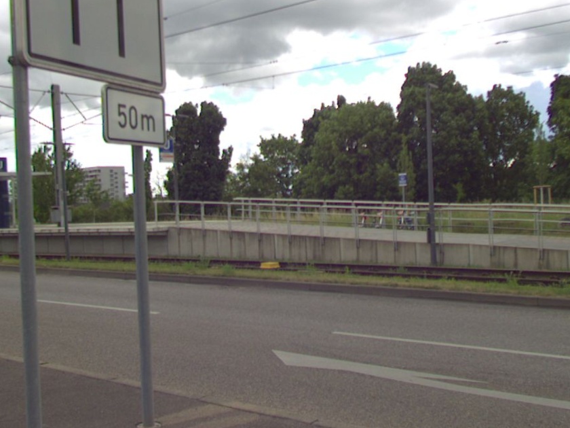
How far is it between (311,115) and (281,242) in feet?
103

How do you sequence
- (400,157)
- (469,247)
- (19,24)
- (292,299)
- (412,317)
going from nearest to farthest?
(19,24), (412,317), (292,299), (469,247), (400,157)

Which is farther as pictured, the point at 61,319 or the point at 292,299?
the point at 292,299

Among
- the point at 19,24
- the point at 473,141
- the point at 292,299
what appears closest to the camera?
the point at 19,24

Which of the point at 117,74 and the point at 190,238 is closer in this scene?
the point at 117,74

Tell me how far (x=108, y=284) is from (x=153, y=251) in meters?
10.1

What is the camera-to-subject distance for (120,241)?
25.6m

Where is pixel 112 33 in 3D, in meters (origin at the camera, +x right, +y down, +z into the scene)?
(-1.01, -1.03, 3.94)

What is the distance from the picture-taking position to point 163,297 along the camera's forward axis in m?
11.9

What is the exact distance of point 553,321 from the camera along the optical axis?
8.74m

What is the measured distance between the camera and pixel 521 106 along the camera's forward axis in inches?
1852

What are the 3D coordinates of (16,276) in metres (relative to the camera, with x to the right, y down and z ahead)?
(-6.71, 1.52, 16.72)

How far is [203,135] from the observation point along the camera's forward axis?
57.2 meters

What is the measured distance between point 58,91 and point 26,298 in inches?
816

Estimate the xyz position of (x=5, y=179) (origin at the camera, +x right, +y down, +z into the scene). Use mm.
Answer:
(-14093, -1700, 33552)

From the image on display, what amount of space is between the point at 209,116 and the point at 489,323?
50.1m

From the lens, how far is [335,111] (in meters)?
49.2

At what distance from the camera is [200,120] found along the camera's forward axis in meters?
57.6

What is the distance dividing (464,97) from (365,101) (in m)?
7.94

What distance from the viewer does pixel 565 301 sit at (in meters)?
9.78

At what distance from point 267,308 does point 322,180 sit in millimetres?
33603

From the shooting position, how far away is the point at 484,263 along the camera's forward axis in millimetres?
17464

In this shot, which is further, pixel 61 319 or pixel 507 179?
pixel 507 179
